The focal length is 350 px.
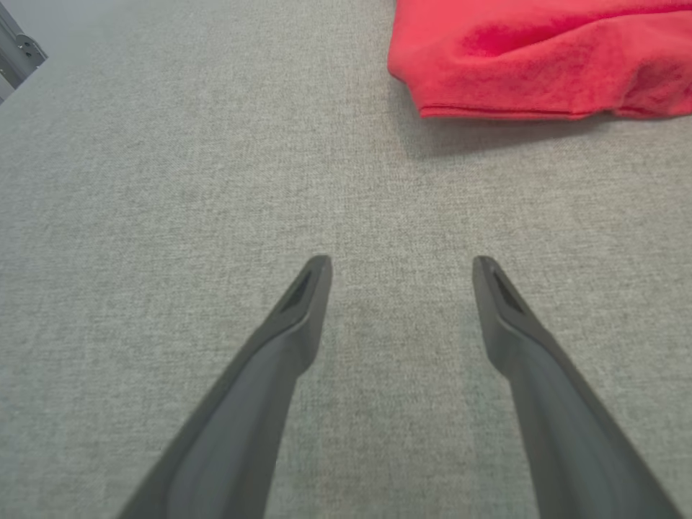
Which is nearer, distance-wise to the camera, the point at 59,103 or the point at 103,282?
the point at 103,282

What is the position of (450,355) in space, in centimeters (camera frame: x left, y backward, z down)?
(-3.4, -11.3, 3.2)

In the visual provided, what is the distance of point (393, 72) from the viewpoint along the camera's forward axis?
148 millimetres

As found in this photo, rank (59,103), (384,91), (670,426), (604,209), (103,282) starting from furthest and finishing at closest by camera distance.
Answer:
1. (59,103)
2. (384,91)
3. (103,282)
4. (604,209)
5. (670,426)

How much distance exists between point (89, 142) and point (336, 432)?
195 mm

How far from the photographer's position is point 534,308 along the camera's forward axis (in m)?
0.11

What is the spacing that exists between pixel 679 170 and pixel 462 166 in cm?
9.1

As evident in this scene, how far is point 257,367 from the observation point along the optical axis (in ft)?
0.24

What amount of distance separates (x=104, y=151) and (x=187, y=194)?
0.07 metres

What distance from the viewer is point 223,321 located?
0.13 metres

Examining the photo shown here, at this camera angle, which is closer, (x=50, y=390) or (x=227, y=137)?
(x=50, y=390)

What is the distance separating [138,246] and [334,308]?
0.09 meters

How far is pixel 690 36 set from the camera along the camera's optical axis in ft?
0.46

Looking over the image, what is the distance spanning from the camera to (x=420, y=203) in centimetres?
14.0

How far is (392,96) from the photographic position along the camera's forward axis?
17.3 cm

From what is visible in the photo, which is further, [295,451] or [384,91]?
[384,91]

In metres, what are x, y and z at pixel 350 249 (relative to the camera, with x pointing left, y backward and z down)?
(-0.002, -0.135, -0.004)

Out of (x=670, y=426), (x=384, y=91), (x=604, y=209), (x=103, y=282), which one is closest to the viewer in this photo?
(x=670, y=426)

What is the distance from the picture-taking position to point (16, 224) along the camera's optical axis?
0.17 m

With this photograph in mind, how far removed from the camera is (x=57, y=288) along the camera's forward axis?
150 mm

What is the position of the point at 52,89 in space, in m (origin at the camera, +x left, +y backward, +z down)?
(0.197, -0.248, -0.114)

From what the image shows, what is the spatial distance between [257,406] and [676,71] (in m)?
0.20

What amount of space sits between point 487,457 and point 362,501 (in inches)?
1.54
